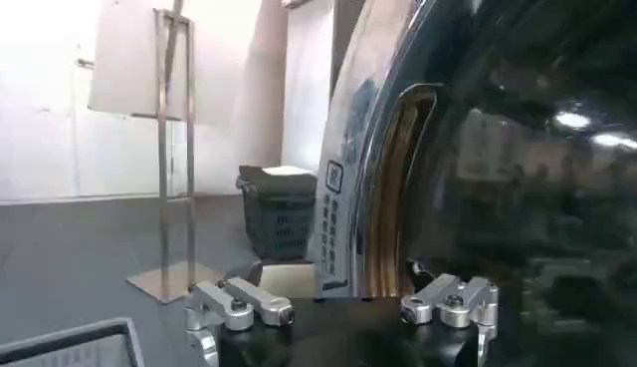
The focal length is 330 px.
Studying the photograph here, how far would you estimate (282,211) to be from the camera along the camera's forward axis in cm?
155.6

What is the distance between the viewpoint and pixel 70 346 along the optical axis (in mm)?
618

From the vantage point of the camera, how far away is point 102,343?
2.122 ft

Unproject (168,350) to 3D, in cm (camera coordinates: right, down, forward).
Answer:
(-45.8, 47.6, 97.3)

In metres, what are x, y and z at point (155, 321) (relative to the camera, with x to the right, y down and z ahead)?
(-0.574, 0.450, 1.125)

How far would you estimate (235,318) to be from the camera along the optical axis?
0.432ft

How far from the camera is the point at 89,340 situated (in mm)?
636

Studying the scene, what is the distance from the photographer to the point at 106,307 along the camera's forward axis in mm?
1188

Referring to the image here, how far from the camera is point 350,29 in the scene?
1.046 ft

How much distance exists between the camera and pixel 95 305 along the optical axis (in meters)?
1.189

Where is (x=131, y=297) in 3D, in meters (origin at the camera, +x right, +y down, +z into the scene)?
(-0.741, 0.416, 1.270)

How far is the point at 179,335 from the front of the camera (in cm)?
105.6
